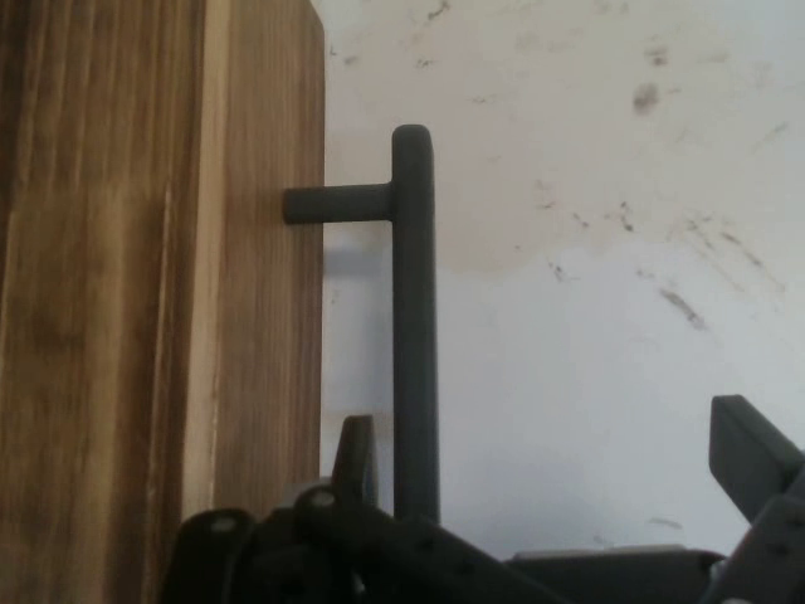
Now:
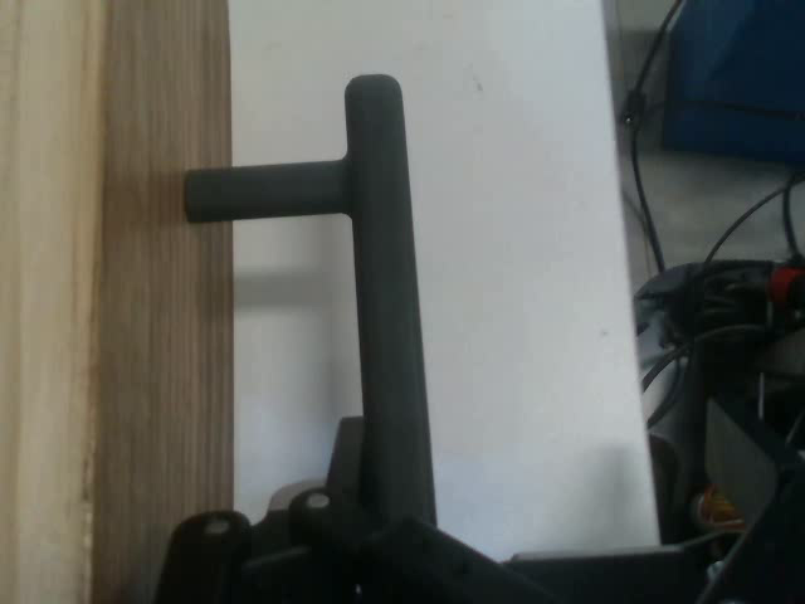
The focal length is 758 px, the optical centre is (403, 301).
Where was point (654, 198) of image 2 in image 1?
out of view
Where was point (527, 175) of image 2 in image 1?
out of view
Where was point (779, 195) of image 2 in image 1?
out of view
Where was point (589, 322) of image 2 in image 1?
out of view
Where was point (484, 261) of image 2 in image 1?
out of view
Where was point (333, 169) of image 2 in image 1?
moved
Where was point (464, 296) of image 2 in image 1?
out of view
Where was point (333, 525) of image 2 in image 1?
on the gripper
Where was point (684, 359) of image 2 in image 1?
out of view
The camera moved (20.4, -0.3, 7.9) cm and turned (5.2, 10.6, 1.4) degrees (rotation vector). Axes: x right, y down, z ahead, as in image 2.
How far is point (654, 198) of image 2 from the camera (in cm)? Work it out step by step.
Match in image 1: out of view, so can't triangulate
Depth by eye ~ 79.5 cm
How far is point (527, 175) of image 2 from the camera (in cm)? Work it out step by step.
Match in image 1: out of view, so can't triangulate
Depth by eye ~ 26.3 cm
